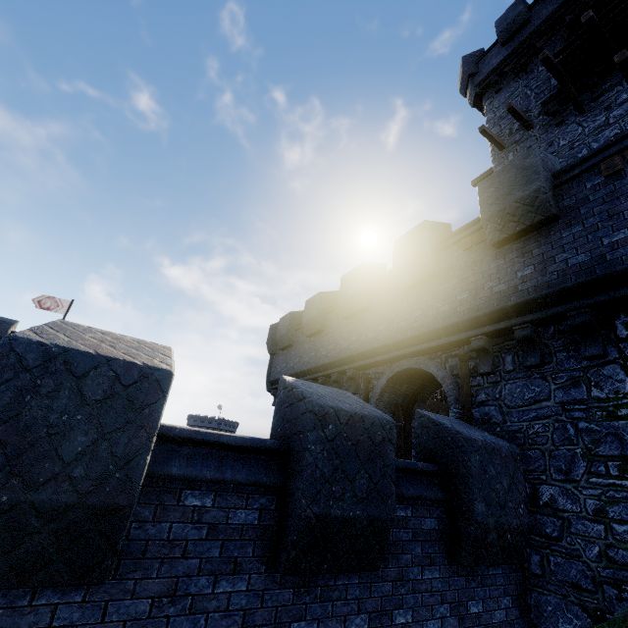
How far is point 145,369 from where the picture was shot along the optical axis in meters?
3.03

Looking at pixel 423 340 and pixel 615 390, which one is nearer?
pixel 615 390

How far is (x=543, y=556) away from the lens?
5375 mm

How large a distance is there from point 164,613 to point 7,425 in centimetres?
225

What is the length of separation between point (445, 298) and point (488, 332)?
1.55 meters

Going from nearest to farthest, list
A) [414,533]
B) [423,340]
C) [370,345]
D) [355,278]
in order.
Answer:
[414,533] → [423,340] → [370,345] → [355,278]

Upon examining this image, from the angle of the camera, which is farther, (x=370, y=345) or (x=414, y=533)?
(x=370, y=345)

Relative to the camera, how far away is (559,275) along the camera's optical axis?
20.0 feet

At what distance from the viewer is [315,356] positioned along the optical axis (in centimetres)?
1371

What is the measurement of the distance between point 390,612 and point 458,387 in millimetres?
4972

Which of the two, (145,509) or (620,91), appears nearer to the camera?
(145,509)

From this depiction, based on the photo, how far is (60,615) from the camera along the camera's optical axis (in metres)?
2.63

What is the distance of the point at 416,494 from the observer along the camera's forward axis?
186 inches

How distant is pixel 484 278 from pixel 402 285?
2484 millimetres

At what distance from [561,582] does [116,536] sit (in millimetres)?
6643

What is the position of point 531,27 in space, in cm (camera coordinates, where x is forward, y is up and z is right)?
(1502, 1369, 1040)

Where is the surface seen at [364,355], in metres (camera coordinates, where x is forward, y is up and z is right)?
(10.76, -1.43, 1.73)

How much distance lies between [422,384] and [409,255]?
422 cm

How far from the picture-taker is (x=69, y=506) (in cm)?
248

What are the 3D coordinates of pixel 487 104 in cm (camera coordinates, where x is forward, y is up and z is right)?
(1670, 1114, 921)

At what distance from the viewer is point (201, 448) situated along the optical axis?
3605mm

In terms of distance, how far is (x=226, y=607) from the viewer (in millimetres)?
3213

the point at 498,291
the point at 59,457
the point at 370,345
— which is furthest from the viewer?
the point at 370,345
